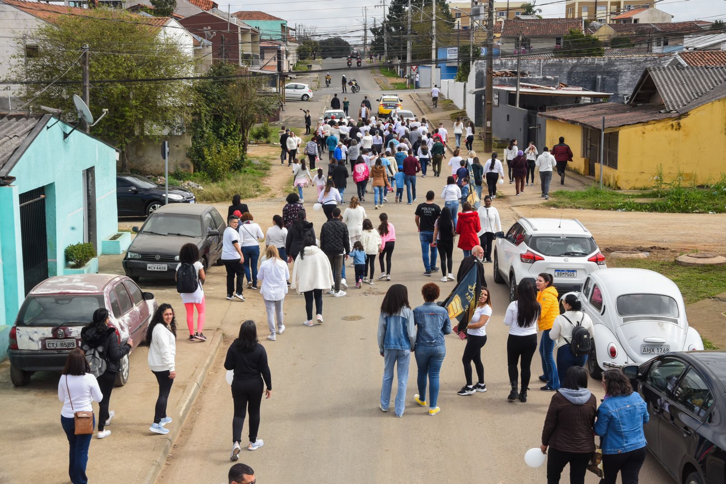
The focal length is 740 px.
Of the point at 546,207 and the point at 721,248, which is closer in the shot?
the point at 721,248

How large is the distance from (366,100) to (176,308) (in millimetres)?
36846

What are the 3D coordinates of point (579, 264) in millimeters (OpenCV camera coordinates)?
(3927, 399, 13406)

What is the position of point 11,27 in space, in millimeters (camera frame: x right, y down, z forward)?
(-17936, -10966, 37750)

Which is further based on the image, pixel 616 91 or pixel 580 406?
pixel 616 91

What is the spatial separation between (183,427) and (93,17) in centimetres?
2379

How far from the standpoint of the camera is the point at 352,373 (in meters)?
11.1

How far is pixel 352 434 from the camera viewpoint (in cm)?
889

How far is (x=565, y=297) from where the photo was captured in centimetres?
966

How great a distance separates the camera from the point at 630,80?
1954 inches

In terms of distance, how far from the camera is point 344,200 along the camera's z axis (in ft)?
84.6

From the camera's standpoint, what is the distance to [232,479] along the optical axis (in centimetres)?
522

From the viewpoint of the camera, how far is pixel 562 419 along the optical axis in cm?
666

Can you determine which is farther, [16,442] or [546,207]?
[546,207]

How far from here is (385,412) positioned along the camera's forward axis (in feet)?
31.3

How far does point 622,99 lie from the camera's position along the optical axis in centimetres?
4725

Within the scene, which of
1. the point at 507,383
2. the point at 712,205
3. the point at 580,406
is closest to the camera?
the point at 580,406

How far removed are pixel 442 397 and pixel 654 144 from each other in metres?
20.6

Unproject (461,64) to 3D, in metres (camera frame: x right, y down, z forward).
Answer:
(8.51, -15.39, 64.06)

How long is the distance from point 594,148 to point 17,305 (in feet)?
81.1

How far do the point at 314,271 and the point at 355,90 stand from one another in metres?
56.3

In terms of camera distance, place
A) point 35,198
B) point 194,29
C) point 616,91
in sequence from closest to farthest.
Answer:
point 35,198 → point 616,91 → point 194,29

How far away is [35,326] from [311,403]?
381cm
